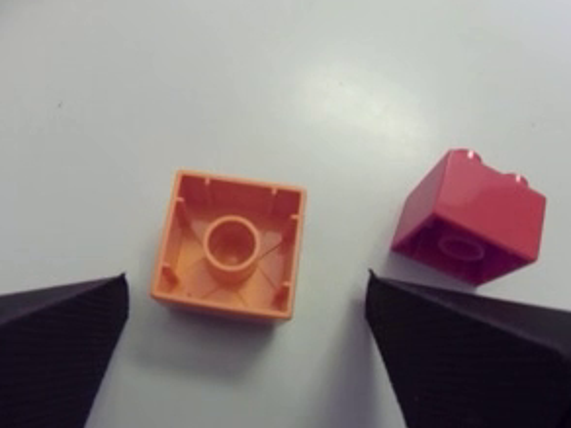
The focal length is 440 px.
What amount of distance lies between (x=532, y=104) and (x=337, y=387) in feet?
0.424

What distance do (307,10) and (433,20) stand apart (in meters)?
0.053

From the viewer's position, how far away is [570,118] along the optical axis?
0.155 metres

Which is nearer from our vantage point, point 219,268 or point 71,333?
point 71,333

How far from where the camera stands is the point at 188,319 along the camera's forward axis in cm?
11.6

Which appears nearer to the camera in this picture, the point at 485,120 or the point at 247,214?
the point at 247,214

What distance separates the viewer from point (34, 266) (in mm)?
115

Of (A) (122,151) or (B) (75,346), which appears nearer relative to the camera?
(B) (75,346)

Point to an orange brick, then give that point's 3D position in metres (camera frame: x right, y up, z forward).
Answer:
[231, 245], at (-0.013, -0.008, 0.107)

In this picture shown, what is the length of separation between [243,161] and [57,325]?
0.078 m

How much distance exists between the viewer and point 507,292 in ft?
0.420

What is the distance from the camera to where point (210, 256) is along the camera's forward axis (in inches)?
3.90

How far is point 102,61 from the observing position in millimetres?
140

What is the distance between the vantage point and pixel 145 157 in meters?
0.130

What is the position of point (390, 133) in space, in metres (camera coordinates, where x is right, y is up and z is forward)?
(0.035, 0.026, 0.142)

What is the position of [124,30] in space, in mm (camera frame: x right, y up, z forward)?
(-59, 67, 146)

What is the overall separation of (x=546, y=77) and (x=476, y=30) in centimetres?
3.7

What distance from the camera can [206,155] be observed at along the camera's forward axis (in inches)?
5.20
